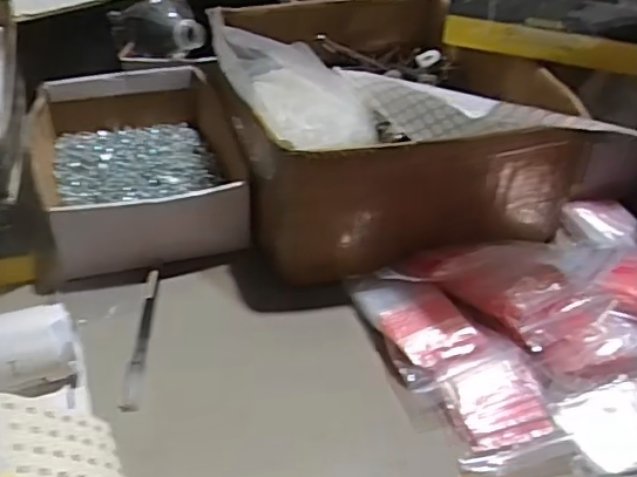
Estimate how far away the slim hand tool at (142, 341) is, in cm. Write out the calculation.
Opposite edges: (151, 270), (128, 412)
True size across the view ~ 10.2 cm
Size in the image = sqrt((151 - 128)**2 + (412 - 270)**2) = 144 px
Focal length ~ 660 px
Depth = focal length * true size / size in the image = 660 * 10.2 / 144 = 46.7 cm
